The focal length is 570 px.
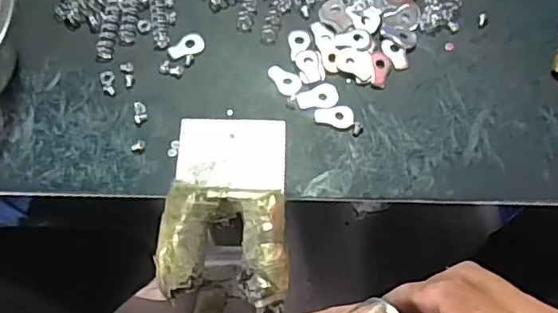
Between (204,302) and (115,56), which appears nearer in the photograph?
(115,56)

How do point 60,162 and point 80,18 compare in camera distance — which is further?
point 80,18

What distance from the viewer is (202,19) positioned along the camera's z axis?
447 millimetres

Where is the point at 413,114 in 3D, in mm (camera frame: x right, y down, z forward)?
(99, -31, 417)

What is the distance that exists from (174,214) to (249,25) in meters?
0.170

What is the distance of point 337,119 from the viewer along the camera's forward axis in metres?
0.413

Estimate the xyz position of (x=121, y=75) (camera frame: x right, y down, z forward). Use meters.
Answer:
(-0.116, -0.060, 0.427)

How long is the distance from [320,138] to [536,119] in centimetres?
16.2

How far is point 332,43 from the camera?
43.5 centimetres

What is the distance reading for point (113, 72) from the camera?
0.427 metres

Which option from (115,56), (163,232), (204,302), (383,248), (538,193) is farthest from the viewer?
(383,248)

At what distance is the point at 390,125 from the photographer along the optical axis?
41.3 centimetres

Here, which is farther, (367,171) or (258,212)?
(367,171)

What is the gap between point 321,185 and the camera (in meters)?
0.395

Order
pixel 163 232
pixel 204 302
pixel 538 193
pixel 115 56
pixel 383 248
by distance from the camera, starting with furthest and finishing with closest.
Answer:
pixel 383 248 > pixel 204 302 > pixel 115 56 > pixel 538 193 > pixel 163 232

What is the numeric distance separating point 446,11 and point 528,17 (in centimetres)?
6.9

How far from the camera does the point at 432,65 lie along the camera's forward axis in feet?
1.417

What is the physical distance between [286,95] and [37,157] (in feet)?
0.590

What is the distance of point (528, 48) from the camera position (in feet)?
1.436

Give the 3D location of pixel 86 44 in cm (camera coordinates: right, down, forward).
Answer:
(-14.5, -8.4, 43.7)

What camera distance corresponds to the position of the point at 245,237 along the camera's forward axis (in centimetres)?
35.1

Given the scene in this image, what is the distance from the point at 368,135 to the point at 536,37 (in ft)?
0.526

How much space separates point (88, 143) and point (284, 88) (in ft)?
0.479
